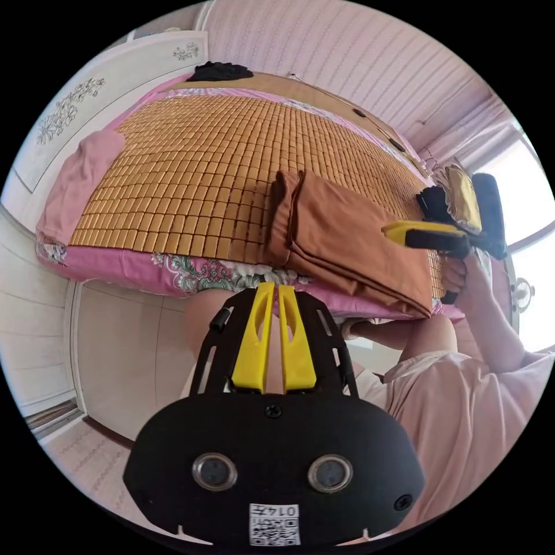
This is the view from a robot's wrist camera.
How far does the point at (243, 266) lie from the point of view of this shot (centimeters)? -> 30.4 cm.
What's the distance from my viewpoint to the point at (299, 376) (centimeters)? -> 6.2 cm.
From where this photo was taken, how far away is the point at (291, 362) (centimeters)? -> 6.7 cm.
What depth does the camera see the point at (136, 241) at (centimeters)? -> 24.4 cm.
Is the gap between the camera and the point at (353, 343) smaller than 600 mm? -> Nope.
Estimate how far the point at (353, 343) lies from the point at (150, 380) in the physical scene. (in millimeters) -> 1224 mm.
